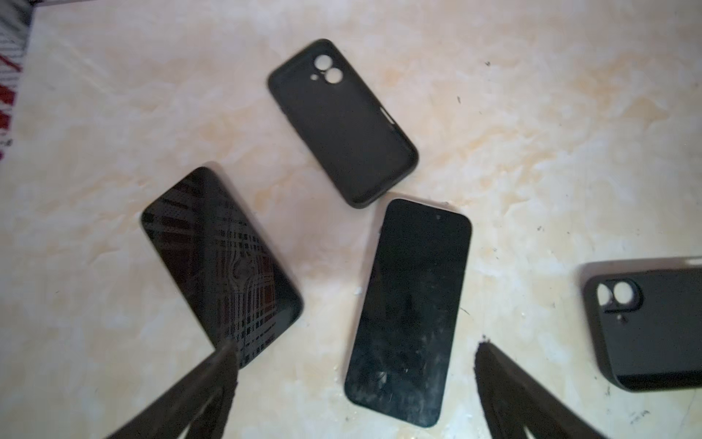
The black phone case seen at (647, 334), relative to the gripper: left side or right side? Right.
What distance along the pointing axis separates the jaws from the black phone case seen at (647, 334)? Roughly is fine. Roughly 6 centimetres.
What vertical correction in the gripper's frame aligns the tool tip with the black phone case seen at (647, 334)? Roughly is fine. Down 7 centimetres.
